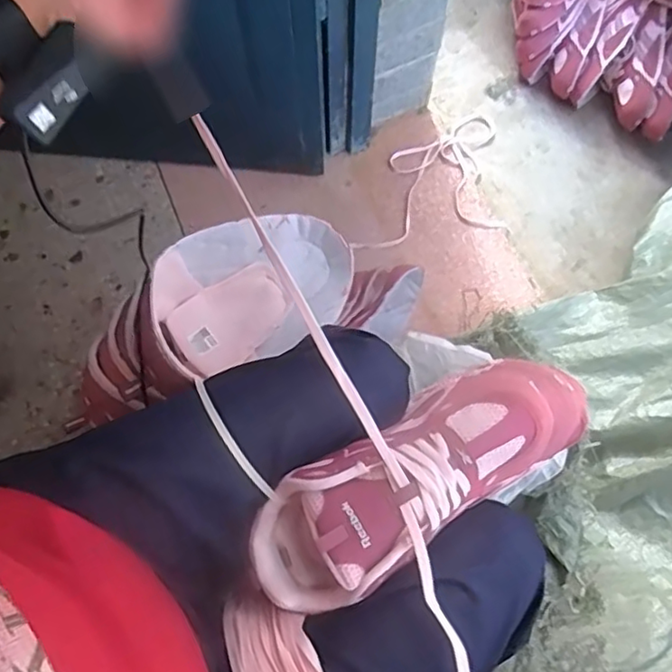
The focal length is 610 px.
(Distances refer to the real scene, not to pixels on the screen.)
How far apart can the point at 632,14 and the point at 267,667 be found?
132.7cm

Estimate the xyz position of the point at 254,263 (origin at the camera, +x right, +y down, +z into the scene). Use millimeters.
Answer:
(-88, -78, 660)

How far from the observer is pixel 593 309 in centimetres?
96.1

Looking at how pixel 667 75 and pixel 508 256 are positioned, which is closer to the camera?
pixel 508 256

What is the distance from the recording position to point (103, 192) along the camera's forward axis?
1.06 metres

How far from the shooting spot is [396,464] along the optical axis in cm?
44.9

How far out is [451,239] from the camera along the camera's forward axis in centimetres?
103.8

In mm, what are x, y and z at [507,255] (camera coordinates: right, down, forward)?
(289, -136, 1033)

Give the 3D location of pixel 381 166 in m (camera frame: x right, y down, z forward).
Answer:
(0.081, -0.300, 1.084)

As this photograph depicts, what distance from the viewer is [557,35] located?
1182 mm

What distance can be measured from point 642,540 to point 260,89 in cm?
81.2

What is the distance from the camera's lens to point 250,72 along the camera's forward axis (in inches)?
30.88

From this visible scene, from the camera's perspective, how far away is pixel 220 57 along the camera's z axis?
0.76m

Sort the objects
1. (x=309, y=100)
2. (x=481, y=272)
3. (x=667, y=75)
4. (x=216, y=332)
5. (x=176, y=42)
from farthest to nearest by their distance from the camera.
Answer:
(x=667, y=75) → (x=481, y=272) → (x=309, y=100) → (x=176, y=42) → (x=216, y=332)

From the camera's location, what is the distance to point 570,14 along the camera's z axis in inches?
46.41

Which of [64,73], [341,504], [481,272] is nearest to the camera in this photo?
[64,73]

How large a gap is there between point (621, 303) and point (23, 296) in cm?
95.5

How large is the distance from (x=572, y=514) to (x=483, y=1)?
1.13 metres

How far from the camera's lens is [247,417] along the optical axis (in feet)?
1.58

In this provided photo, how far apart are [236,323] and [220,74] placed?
0.34 meters

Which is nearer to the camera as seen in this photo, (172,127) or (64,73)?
(64,73)

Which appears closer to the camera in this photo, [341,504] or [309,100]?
[341,504]

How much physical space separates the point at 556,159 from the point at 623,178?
0.432 feet
